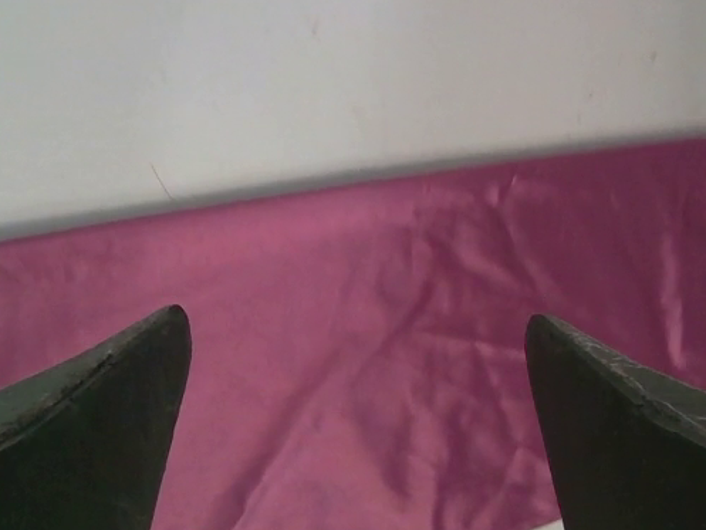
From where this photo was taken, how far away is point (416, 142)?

Estimated at 13.4 inches.

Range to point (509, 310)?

It's about 14.8 inches away.

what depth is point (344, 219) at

I'd estimate 13.0 inches.

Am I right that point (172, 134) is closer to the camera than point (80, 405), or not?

no

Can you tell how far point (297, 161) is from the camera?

Approximately 12.5 inches.

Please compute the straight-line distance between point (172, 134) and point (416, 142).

They're about 5.2 inches apart.

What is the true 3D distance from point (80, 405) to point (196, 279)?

Straight line: 8.4 inches.

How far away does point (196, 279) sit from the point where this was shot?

Close to 12.1 inches.

